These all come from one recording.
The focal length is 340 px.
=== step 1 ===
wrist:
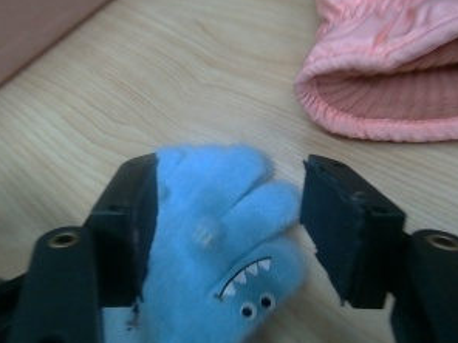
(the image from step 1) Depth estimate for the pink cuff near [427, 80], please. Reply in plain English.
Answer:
I'd estimate 14.4 cm.
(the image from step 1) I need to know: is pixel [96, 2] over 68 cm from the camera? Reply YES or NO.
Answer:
NO.
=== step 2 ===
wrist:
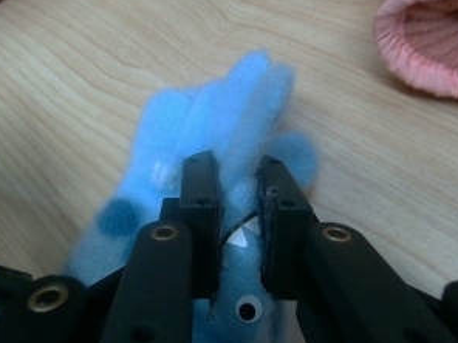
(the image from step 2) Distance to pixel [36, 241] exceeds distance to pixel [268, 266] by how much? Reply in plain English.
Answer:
Close to 4.6 cm.
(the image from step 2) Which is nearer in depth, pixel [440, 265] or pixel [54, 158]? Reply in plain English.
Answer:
Pixel [440, 265] is closer to the camera.
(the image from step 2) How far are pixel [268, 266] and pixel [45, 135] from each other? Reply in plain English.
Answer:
Somewhere around 12.2 cm.
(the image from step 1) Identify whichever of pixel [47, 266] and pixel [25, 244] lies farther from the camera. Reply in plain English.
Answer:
Pixel [25, 244] is deeper.
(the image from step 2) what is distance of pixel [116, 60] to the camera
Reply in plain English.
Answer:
Estimated at 16.3 cm.
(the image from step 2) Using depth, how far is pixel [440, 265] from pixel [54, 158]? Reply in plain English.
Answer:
Around 14.6 cm, point to point.
